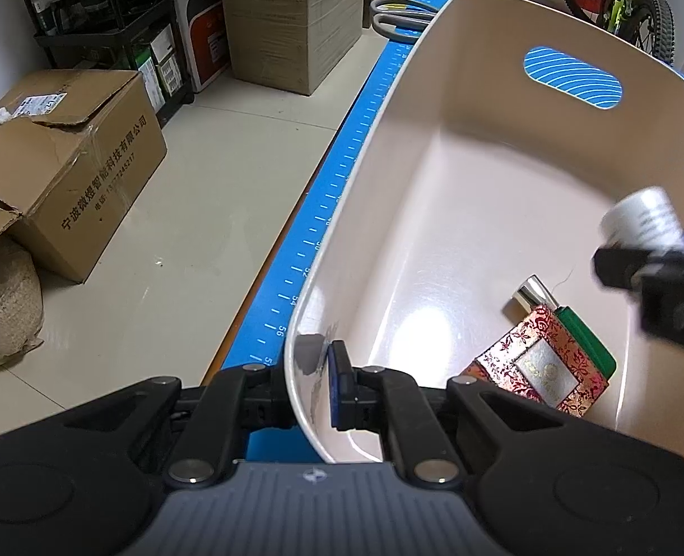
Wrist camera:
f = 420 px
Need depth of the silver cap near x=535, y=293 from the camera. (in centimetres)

approx. 22.6 cm

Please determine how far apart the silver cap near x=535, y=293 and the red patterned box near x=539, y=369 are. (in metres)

approx. 0.056 m

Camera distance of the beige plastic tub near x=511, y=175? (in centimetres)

approx. 29.5 cm

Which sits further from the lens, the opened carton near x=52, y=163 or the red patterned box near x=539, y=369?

the opened carton

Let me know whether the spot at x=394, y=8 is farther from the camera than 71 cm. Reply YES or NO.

NO

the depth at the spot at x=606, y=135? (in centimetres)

approx. 26.8 cm

